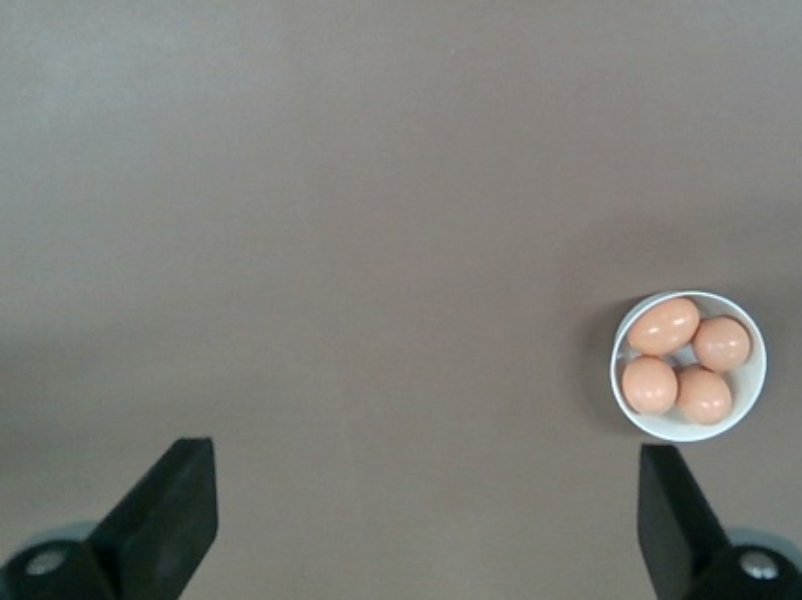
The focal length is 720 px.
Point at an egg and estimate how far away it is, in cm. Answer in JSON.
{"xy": [670, 323], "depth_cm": 54.4}
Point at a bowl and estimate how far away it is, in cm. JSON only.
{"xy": [745, 381], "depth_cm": 55.3}
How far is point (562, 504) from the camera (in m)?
0.60
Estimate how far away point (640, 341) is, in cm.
54.8
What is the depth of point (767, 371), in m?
0.59
